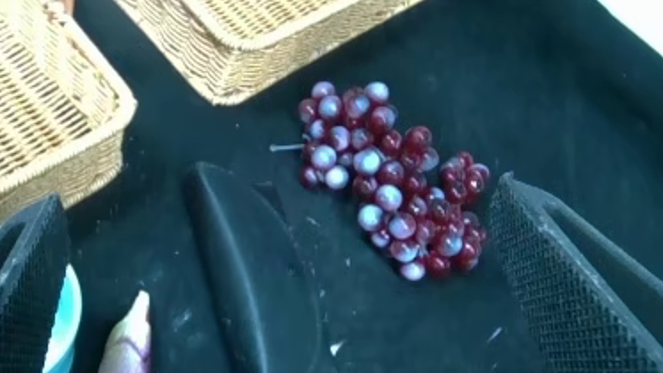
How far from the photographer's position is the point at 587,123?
641mm

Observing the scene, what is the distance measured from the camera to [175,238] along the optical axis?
1.265 feet

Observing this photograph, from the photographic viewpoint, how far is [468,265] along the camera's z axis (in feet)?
1.446

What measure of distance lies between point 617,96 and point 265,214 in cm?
47.1

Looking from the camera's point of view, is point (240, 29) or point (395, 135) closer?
point (395, 135)

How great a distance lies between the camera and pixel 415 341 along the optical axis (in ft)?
1.380

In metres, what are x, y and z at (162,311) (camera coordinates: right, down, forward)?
(-0.109, 0.081, 0.355)

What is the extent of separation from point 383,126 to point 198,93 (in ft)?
0.491

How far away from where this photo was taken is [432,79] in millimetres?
584

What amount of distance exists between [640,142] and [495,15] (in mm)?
201

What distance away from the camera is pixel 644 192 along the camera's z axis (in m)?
0.616

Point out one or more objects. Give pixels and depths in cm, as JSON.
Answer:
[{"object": "black case", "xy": [262, 308], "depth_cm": 34.8}]

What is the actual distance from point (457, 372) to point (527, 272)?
0.331 metres

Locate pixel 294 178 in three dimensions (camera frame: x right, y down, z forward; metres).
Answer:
(-0.031, -0.006, 0.456)

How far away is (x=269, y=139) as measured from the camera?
0.465 m

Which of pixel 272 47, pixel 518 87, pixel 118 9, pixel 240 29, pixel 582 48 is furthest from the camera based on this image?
pixel 582 48

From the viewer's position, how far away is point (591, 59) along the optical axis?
0.706 metres

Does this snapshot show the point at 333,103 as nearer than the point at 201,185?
No
